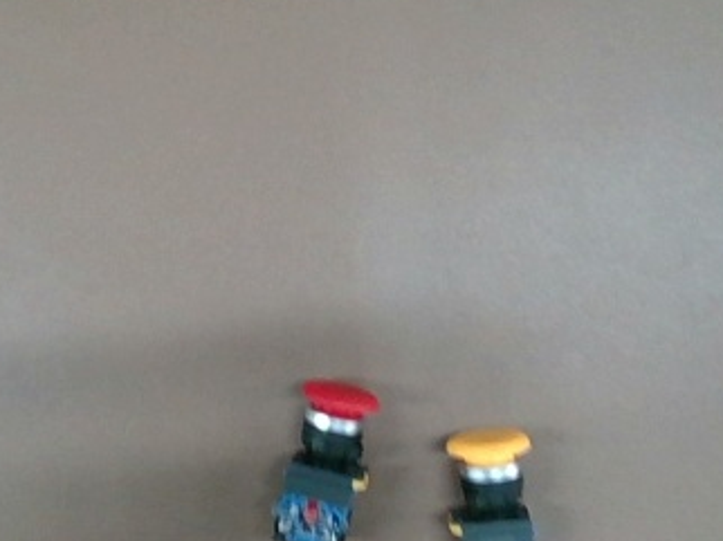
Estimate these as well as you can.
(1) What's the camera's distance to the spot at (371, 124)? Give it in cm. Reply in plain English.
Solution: That's 43.6 cm.
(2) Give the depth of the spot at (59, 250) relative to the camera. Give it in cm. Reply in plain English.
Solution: Roughly 45.1 cm.
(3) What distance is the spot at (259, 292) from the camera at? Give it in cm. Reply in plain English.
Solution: The depth is 44.0 cm.
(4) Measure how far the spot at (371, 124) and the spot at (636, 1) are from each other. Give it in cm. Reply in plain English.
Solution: I get 14.0 cm.
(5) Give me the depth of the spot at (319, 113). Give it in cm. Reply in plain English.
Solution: Looks like 43.9 cm.
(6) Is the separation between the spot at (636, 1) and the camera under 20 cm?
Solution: no
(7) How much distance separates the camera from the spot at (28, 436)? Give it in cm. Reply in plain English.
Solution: Maybe 45.0 cm.
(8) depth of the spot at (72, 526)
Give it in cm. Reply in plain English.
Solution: Estimated at 44.6 cm.
